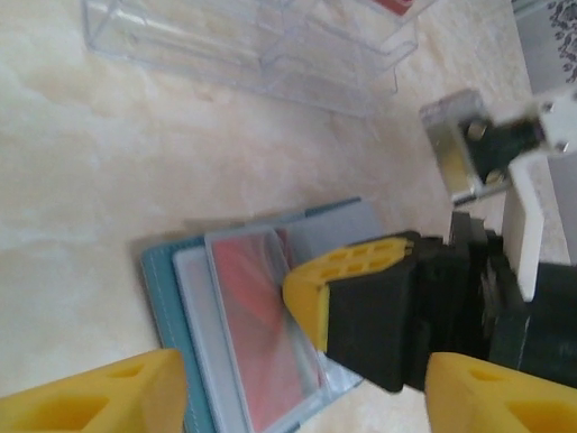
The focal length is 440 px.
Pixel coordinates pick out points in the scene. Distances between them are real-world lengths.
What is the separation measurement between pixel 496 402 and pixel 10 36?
0.195 meters

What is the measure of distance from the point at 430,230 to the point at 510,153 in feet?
0.708

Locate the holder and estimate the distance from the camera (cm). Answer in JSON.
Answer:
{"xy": [164, 282], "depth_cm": 17.8}

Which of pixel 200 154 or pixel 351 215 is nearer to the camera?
pixel 200 154

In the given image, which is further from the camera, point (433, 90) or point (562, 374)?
point (433, 90)

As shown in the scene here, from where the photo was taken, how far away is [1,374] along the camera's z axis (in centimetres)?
14.3

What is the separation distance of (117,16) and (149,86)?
0.034 meters

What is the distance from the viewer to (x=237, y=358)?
191mm

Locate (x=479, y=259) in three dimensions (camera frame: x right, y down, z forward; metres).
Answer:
(0.082, 0.018, 0.186)

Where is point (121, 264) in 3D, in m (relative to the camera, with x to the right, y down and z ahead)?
(-0.066, 0.019, 0.178)

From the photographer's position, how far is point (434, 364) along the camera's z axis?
0.086 m

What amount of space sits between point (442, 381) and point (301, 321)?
4.99 inches

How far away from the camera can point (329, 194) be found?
0.912 ft

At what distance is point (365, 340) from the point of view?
0.608 ft

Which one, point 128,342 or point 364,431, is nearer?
point 128,342

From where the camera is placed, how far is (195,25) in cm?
23.1

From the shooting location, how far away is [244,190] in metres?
0.230

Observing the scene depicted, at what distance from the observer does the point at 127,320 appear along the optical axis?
17.5cm
